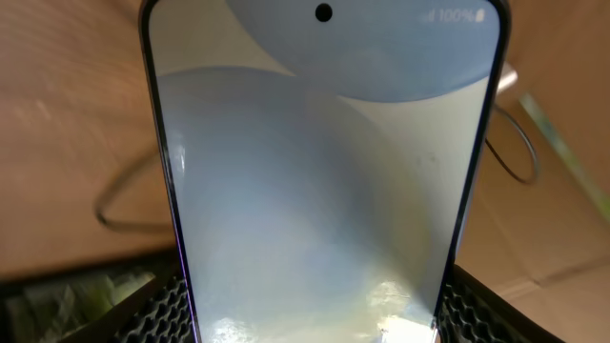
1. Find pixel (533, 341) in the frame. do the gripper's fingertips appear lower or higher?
Higher.
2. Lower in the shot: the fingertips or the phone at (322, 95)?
The fingertips.
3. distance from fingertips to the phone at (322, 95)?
0.06 m.
